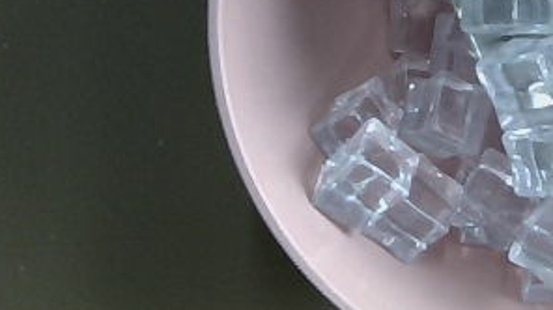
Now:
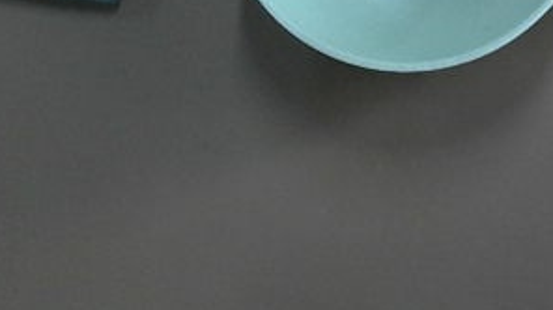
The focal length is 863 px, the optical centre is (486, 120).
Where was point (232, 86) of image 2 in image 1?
out of view
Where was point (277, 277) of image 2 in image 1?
out of view
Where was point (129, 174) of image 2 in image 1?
out of view
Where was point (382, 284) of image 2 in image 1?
out of view
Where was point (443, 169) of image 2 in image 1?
out of view
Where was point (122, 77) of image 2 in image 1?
out of view
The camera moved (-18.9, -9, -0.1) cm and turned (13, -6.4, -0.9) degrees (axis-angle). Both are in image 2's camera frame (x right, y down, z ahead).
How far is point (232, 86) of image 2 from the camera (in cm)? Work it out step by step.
In image 1: out of view, so can't triangulate
Depth by eye ≈ 36.3 cm
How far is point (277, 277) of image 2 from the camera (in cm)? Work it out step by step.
In image 1: out of view, so can't triangulate
Depth by eye ≈ 35.1 cm
